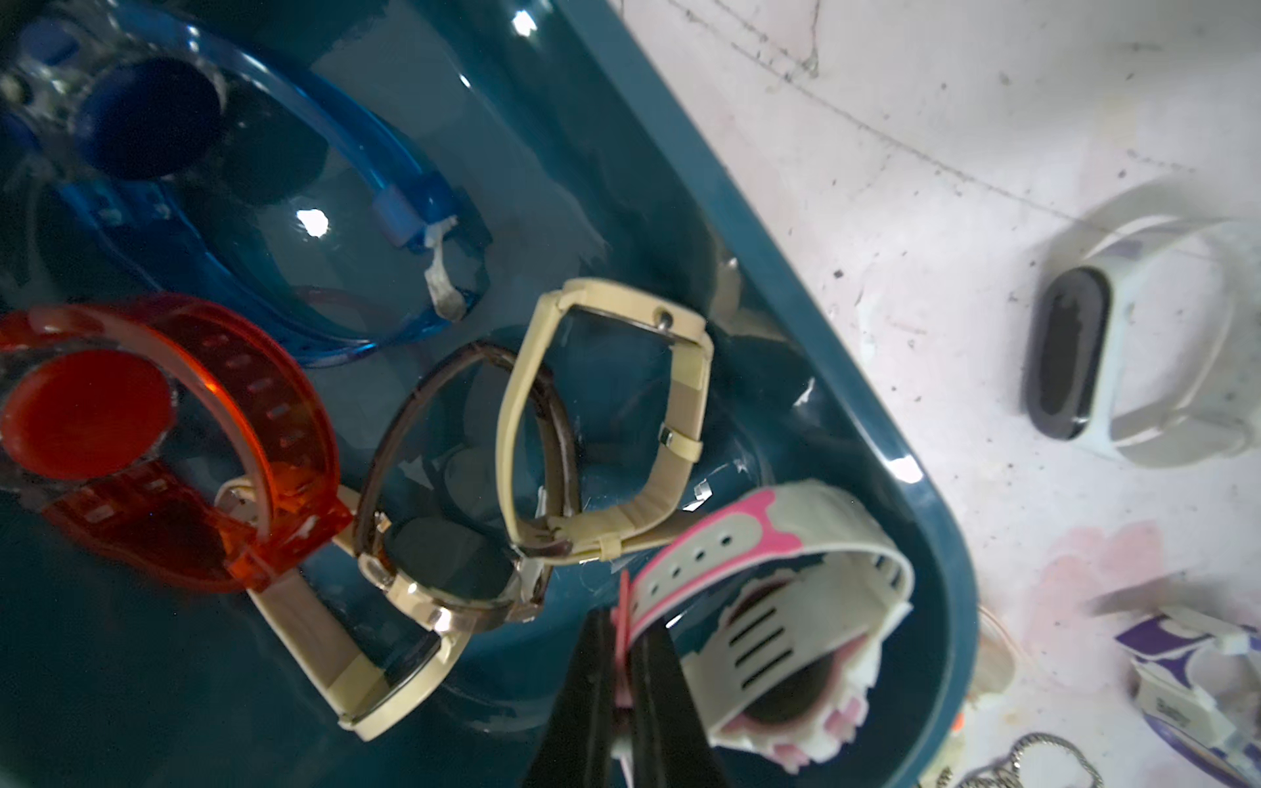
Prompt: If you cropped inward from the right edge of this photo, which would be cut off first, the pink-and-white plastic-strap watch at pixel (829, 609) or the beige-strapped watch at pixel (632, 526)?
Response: The pink-and-white plastic-strap watch

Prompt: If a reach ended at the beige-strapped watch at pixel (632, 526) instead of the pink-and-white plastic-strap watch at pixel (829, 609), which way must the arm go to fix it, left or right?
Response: Right

